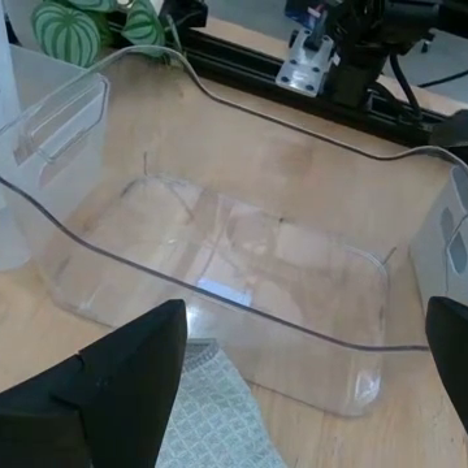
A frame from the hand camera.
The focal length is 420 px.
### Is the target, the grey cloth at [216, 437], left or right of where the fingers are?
left

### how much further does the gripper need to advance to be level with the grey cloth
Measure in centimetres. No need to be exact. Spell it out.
seven centimetres

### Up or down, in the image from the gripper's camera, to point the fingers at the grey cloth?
down

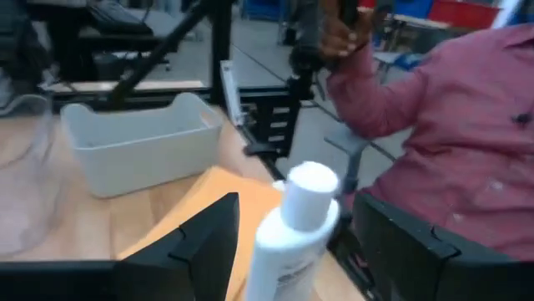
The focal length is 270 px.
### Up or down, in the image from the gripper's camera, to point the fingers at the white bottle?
down

